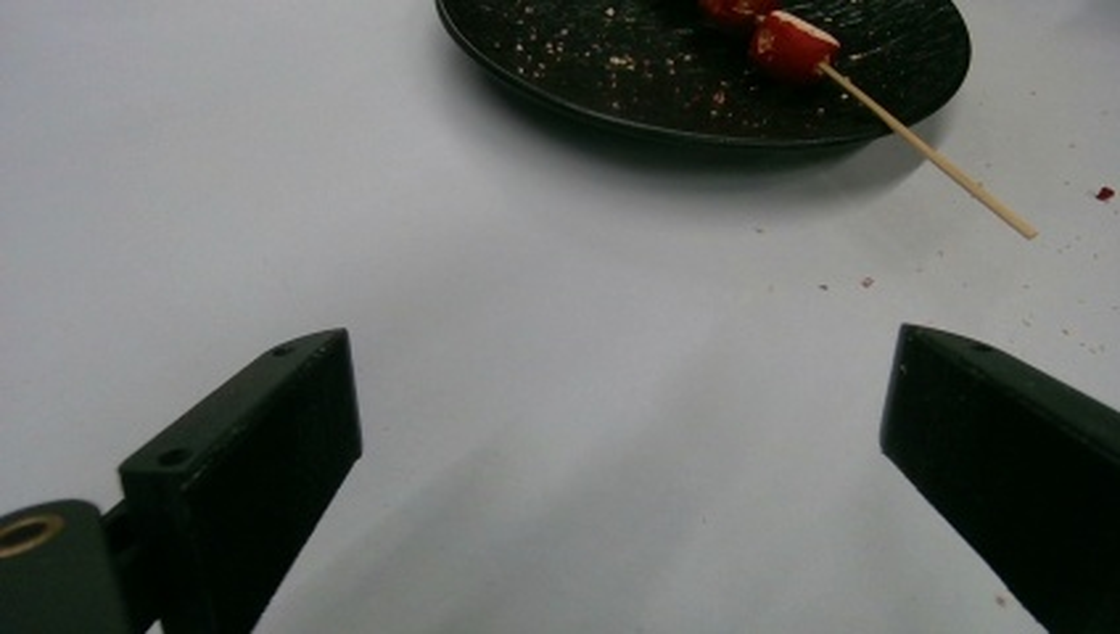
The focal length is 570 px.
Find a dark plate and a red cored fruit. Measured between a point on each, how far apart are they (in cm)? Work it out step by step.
Dark plate: at (616, 59), depth: about 21.6 cm
Red cored fruit: at (796, 46), depth: about 19.2 cm
Gap in the image plane: about 5.9 cm
Depth gap = 21.6 - 19.2 = 2.4 cm
Total distance = sqrt(gap in the image plane^2 + depth gap^2) = sqrt(5.9^2 + 2.4^2) = 6.4 cm
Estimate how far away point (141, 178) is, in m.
0.181
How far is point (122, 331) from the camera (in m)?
0.146
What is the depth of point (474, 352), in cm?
14.8
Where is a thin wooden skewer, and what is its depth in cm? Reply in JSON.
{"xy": [1010, 217], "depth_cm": 18.0}
